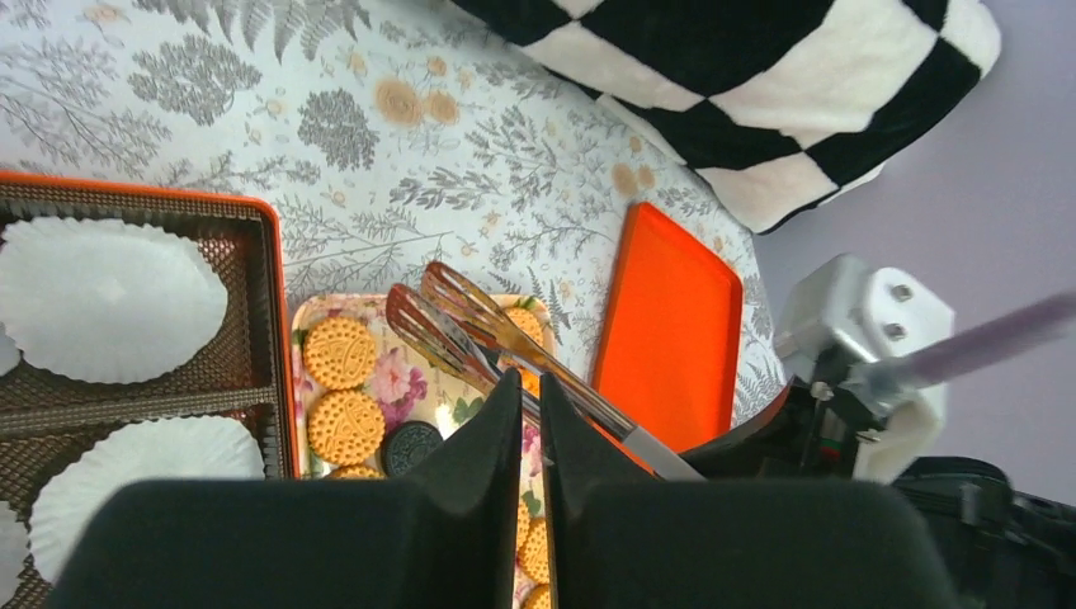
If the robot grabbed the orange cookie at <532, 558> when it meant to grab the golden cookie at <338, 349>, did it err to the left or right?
Right
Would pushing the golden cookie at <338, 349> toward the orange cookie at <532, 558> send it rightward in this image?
Yes
